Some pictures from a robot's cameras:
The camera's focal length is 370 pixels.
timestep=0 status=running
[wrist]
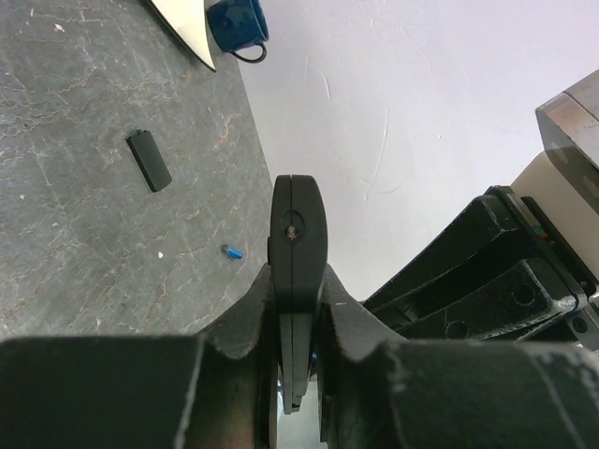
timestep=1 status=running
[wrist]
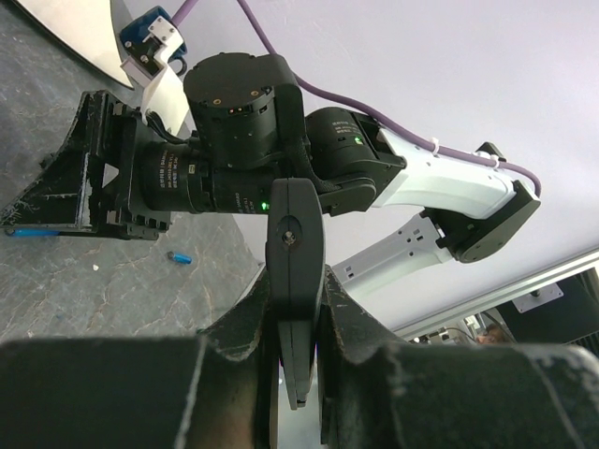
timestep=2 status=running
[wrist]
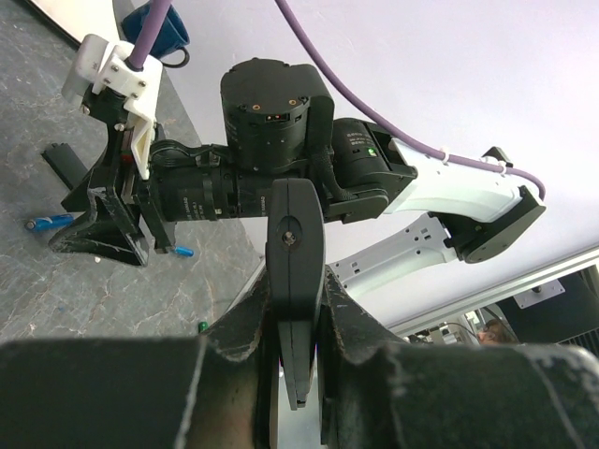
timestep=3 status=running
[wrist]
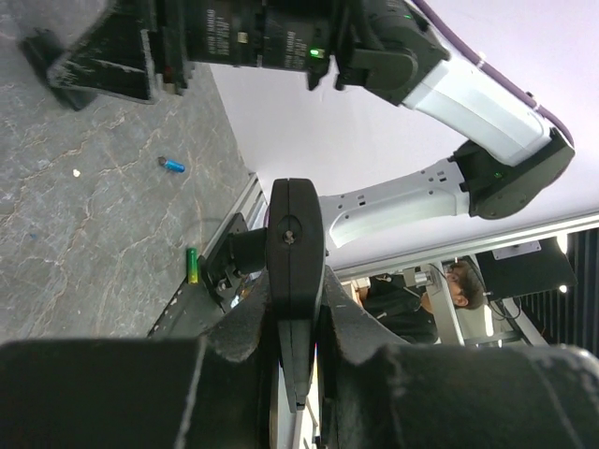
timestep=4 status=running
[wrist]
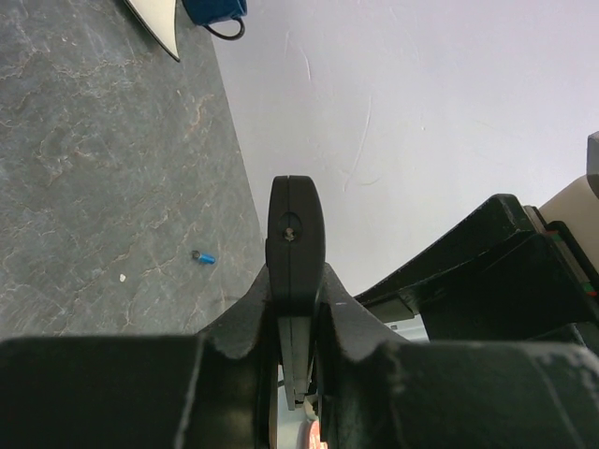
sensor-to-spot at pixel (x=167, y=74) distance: 46 cm
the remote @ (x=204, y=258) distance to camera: 45 cm
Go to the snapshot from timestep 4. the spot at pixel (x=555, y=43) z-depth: 68 cm
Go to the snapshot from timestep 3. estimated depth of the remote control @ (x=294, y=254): 9 cm
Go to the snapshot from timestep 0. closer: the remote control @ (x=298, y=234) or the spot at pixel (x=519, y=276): the remote control @ (x=298, y=234)
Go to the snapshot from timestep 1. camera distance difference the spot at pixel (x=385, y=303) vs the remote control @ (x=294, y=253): 80 cm
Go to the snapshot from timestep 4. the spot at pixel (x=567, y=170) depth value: 74 cm
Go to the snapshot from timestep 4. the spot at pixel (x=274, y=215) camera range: 9 cm
